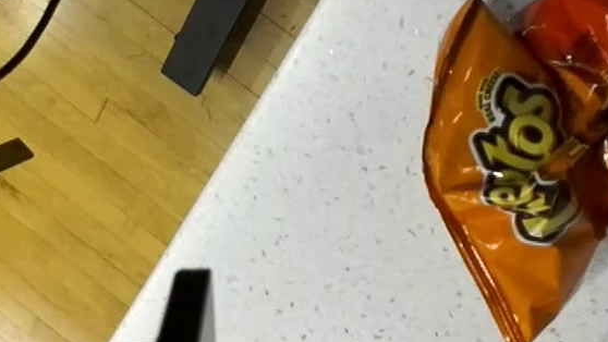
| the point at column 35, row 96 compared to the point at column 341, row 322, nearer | the point at column 341, row 322 |
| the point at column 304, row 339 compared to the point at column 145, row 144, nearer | the point at column 304, row 339 |
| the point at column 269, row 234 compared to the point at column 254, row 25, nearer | the point at column 269, row 234 |
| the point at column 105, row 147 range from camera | 143 centimetres |
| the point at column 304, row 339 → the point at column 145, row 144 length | 110 centimetres |
